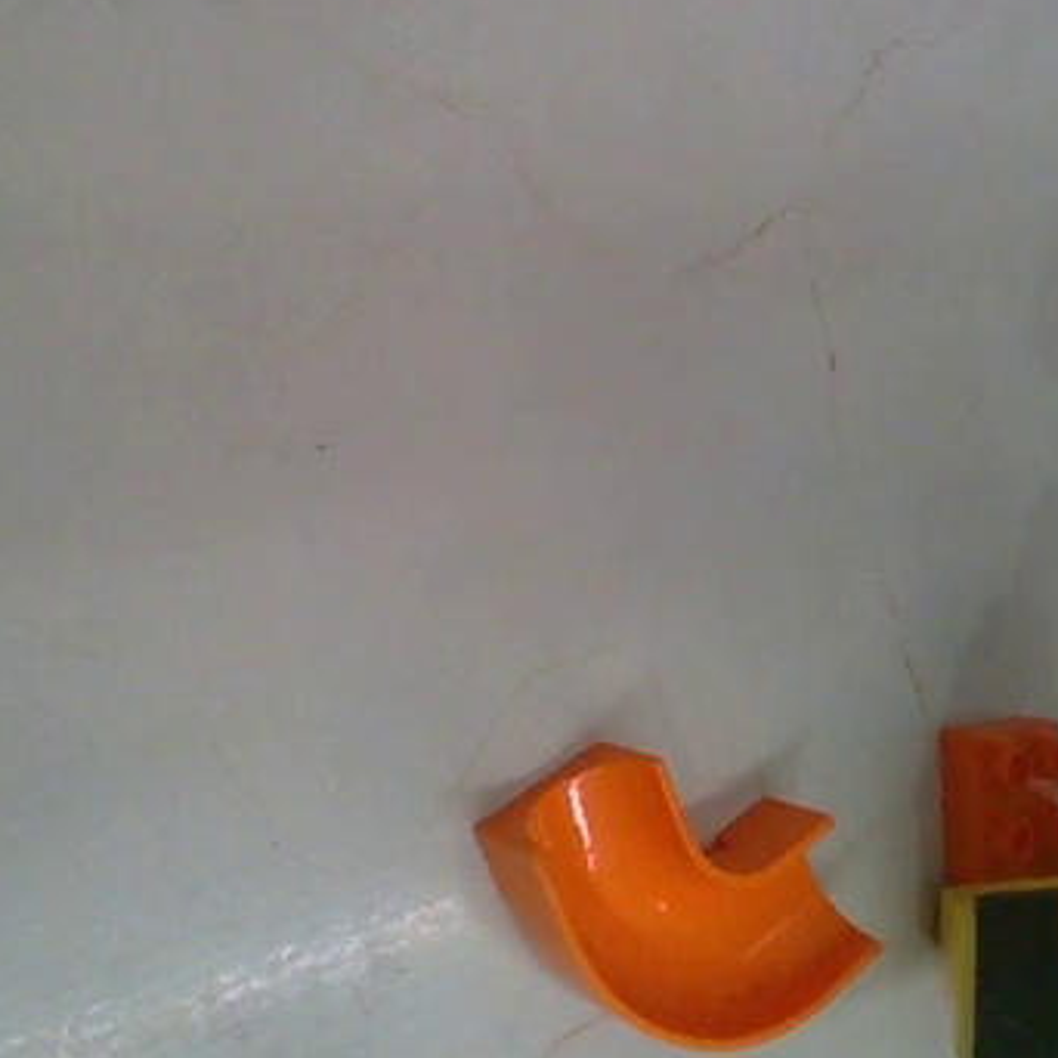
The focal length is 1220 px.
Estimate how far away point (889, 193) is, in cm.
28.4
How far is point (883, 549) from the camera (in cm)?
27.4
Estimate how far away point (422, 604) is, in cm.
21.6
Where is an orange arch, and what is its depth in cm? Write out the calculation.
Pixel: (672, 895)
Endpoints: (588, 745), (787, 1032)
Size in pixels = sqrt((787 - 588)^2 + (1032 - 745)^2) = 349 px
Actual size ≈ 6.7 cm
Distance from the camera = focal length * actual size / size in pixels = 1220 * 6.7 / 349 = 23.4 cm
